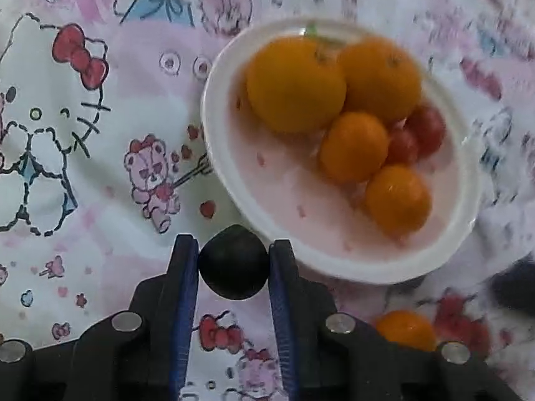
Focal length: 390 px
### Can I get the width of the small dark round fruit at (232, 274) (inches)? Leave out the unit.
0.8

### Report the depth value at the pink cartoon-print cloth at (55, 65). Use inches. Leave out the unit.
8.3

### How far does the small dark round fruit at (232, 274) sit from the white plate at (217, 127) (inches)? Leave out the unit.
4.5

